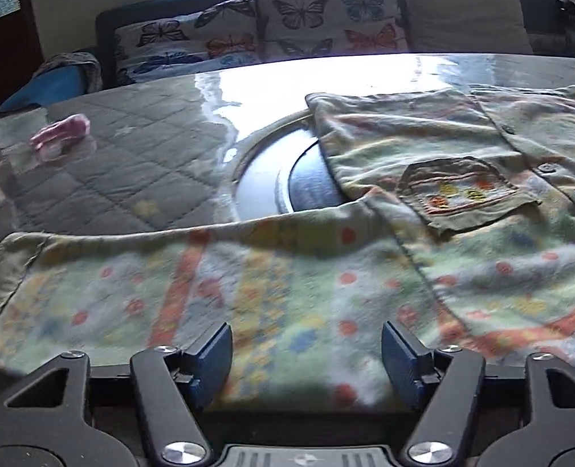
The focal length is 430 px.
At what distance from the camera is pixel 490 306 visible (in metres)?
0.170

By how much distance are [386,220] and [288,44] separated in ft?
5.067

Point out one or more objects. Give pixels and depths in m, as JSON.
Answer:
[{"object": "table", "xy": [143, 147], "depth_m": 0.352}, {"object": "dark circular inset", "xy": [288, 171], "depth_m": 0.299}]

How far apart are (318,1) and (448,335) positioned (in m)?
1.666

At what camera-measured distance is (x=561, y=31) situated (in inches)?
64.08

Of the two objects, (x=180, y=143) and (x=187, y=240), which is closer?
(x=187, y=240)

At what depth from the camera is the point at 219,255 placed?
0.219 m

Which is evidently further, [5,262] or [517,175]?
[517,175]

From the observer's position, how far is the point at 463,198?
0.245 m

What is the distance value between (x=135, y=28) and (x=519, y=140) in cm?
167.4

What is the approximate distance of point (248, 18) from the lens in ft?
5.101

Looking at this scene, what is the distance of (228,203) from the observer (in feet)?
0.877

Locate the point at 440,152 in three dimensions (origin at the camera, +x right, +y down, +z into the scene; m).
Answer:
(0.114, -0.061, 0.300)

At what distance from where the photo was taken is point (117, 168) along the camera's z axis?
325 mm

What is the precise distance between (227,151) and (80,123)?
17.8 centimetres

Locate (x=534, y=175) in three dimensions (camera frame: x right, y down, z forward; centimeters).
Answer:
(17.3, -4.1, 26.0)

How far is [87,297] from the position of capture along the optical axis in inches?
7.89

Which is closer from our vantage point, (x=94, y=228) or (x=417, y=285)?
(x=417, y=285)
